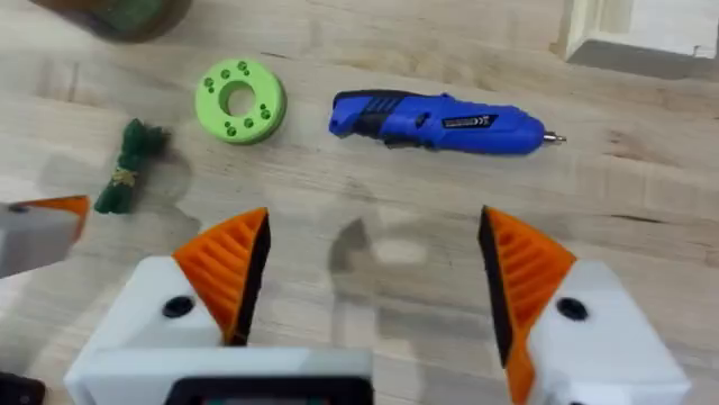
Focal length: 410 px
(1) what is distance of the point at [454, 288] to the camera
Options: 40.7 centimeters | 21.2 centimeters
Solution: 40.7 centimeters
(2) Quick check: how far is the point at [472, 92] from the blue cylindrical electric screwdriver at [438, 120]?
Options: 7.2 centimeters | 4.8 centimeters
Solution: 7.2 centimeters
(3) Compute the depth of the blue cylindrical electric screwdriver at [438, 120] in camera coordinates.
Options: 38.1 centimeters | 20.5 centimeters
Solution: 38.1 centimeters
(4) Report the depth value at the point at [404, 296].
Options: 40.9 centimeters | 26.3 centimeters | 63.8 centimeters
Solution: 40.9 centimeters
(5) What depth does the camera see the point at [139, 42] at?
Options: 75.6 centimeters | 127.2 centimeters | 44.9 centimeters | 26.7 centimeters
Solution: 44.9 centimeters
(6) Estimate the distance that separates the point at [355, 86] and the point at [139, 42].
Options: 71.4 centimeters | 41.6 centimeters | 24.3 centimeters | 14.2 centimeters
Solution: 24.3 centimeters
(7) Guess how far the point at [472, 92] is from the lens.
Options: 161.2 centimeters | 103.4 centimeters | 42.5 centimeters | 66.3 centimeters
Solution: 42.5 centimeters
